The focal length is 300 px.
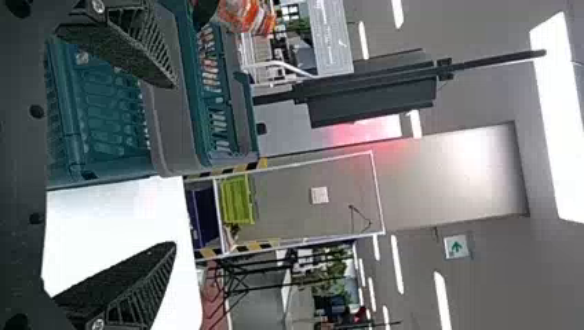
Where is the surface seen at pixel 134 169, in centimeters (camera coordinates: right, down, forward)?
(-17.2, 0.6, 31.5)

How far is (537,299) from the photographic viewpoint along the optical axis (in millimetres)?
2277

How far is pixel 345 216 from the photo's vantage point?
2320mm

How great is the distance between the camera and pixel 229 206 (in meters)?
2.071

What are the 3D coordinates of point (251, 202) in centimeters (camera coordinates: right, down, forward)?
(-31.5, 27.3, 209.0)

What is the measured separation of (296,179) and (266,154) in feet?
1.031

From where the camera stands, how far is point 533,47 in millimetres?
1902

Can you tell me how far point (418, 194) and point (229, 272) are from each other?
1.875 meters

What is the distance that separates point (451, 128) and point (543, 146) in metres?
1.255

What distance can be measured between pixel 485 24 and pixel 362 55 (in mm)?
3706

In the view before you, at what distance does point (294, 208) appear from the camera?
2355mm

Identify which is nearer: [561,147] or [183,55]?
[183,55]

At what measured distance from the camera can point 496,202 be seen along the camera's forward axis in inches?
88.35

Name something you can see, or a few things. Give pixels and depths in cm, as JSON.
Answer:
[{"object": "basket", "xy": [227, 117], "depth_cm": 59.4}]

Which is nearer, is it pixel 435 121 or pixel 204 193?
pixel 204 193

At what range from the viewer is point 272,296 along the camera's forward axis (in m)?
4.468

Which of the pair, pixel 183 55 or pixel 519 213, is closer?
pixel 183 55

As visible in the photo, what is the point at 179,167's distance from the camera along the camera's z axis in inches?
12.16
